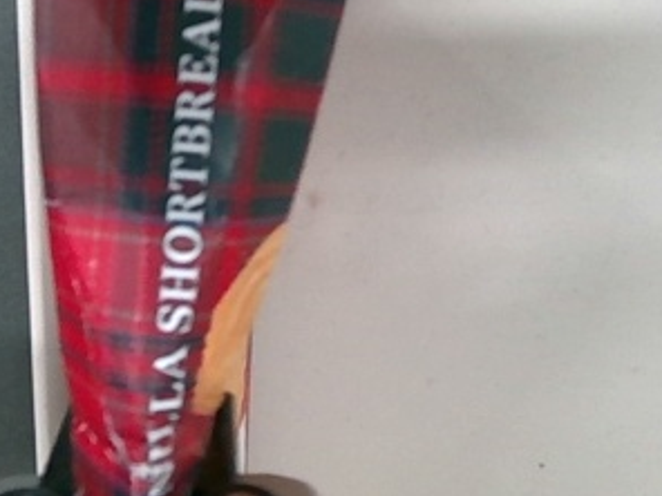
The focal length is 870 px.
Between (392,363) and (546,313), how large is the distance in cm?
4.3

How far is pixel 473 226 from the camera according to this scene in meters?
0.228

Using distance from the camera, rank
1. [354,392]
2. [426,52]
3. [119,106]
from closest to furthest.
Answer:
[119,106], [426,52], [354,392]

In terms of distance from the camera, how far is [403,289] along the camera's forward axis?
0.230 meters

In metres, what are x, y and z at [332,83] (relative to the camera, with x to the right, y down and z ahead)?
(0.000, -0.040, 0.209)

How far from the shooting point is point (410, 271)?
0.229 meters

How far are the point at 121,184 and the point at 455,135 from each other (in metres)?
0.138

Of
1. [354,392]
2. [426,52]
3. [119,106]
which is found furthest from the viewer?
[354,392]

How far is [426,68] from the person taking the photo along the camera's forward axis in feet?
0.698

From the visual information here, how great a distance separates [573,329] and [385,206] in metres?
0.063

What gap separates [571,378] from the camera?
0.248 meters

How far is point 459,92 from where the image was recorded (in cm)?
21.6

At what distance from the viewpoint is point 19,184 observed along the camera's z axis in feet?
0.663

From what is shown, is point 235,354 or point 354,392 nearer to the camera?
point 235,354

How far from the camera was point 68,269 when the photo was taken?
0.099 meters

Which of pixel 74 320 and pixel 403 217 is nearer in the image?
pixel 74 320

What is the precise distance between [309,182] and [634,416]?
0.114 meters

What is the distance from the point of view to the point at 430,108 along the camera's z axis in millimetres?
216

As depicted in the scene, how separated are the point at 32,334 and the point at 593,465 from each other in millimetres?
157

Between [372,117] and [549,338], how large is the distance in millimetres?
78

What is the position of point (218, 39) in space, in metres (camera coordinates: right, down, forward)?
(-0.012, -0.022, 0.091)

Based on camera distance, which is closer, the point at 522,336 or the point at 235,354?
the point at 235,354

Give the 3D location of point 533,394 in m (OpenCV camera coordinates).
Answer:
(0.053, 0.038, 0.247)
